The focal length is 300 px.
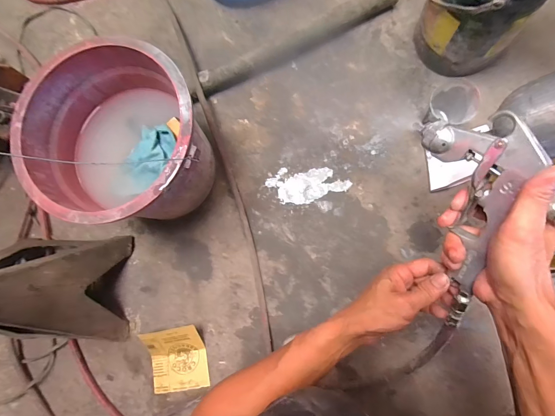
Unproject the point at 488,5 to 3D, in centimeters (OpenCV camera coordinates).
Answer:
(29.1, -27.7, 43.9)

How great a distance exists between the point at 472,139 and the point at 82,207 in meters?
0.511

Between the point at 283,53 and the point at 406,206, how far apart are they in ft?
1.299

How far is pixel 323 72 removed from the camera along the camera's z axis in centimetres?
64.8

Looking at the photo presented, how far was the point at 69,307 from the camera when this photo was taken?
50.6cm

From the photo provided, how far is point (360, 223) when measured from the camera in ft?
1.931

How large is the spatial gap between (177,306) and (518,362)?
1.825 ft

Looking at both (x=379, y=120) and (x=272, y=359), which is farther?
(x=379, y=120)

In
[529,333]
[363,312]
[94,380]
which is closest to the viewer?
[529,333]

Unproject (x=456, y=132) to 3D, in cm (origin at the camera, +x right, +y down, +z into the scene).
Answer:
(16.6, -6.9, 28.7)

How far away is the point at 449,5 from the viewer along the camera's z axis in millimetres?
486

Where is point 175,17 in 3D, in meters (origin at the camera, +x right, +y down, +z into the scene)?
(-0.226, -0.422, 0.701)

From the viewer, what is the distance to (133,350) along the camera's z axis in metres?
0.607

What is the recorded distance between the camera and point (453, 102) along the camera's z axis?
546 millimetres

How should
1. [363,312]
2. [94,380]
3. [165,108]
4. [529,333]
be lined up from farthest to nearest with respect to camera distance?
[94,380] > [165,108] > [363,312] > [529,333]

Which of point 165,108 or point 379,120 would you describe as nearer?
point 165,108

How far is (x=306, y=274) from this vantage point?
0.587 meters

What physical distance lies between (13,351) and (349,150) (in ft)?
2.745

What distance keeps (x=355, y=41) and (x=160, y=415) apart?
2.736ft

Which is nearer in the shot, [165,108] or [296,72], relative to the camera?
[165,108]

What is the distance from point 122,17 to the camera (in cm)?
73.8

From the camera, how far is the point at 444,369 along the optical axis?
1.739 ft

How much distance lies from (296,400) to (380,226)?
16.32 inches
